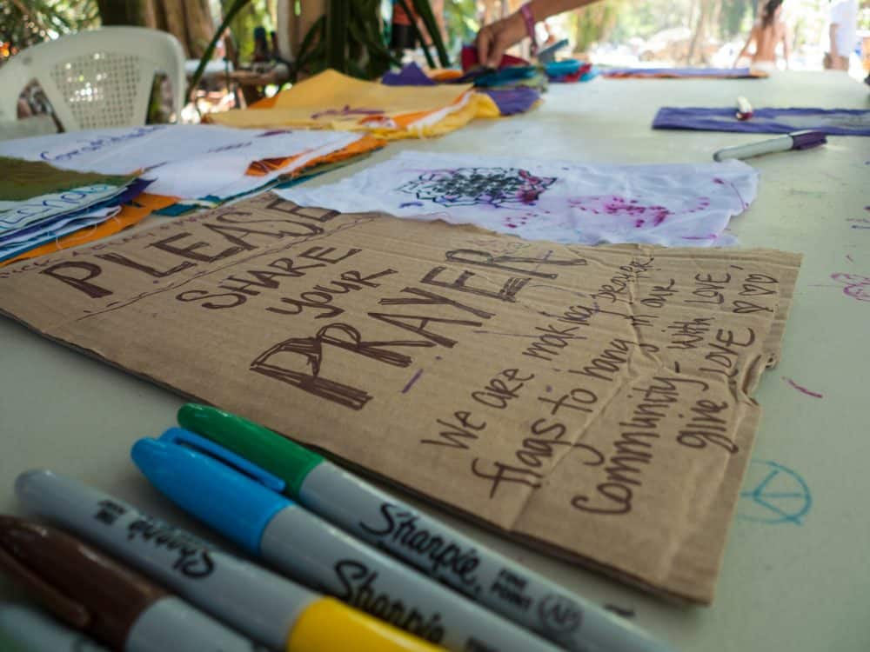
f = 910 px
Out of the spot at pixel x=801, y=458 and the purple and white cloth strip @ x=552, y=196, which one is the farther away? Answer: The purple and white cloth strip @ x=552, y=196 is further.
How far away does the spot at pixel x=591, y=489 sit from the point where this was shot (inches)? Answer: Somewhere near 12.8 inches.
Compute the depth of the spot at pixel x=73, y=510 in camera coordinates. Measure in inches. Answer: Somewhere near 12.3 inches.
Estimate how far from the lens the spot at pixel x=15, y=355 is. Measure in inches. Answer: About 16.1 inches from the camera.
How far does the purple and white cloth strip @ x=552, y=196 sit from the spot at pixel x=15, y=355 (inches)? Answer: It's about 12.8 inches.
